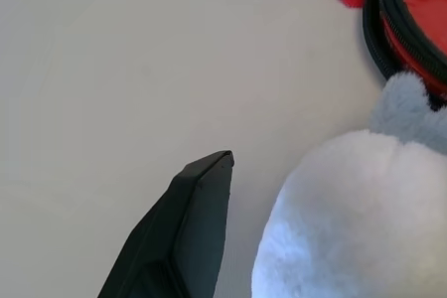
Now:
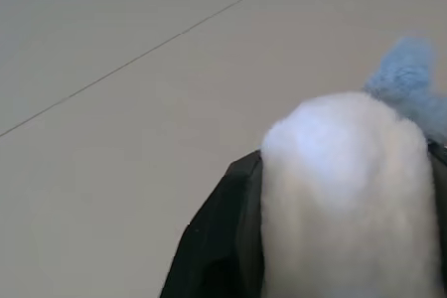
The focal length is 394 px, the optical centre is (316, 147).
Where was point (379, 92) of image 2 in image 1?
moved
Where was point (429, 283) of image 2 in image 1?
moved
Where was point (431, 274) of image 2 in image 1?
moved
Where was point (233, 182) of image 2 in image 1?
on the gripper
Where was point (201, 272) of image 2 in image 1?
on the gripper
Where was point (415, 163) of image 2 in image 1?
moved
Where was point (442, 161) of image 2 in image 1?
on the gripper
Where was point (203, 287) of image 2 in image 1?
on the gripper
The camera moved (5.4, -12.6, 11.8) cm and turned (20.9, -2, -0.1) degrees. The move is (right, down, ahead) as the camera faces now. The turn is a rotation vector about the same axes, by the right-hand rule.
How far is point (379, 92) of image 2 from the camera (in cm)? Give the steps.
In image 1: it moved, so can't triangulate
Depth by eye ≈ 13.3 cm
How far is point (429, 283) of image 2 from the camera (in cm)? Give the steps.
In image 1: it moved, so can't triangulate
Depth by eye ≈ 10.1 cm
